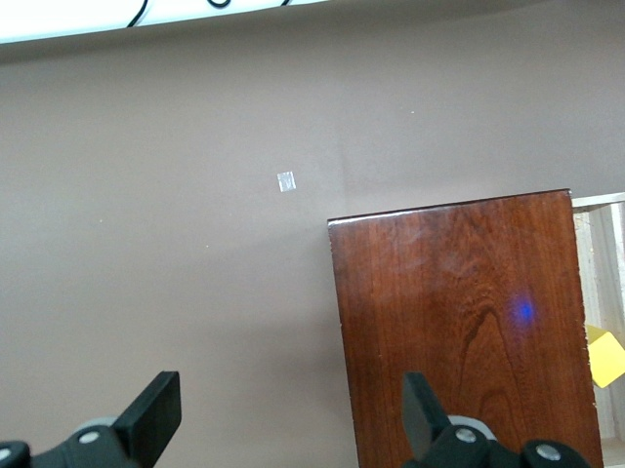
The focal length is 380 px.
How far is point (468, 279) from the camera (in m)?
0.397
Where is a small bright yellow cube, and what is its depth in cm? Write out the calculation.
Pixel: (606, 351)
Edges: (604, 330), (610, 383)
Apparent size = √((610 - 604)² + (383 - 330)²) = 53 px
Actual size ≈ 6.1 cm
Distance from the camera = focal length · actual size / apparent size = 380 · 6.1 / 53 = 43.7 cm
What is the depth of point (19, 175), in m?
0.624
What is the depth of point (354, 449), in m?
0.613
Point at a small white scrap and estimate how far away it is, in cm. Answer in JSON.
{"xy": [285, 177], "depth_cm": 60.9}
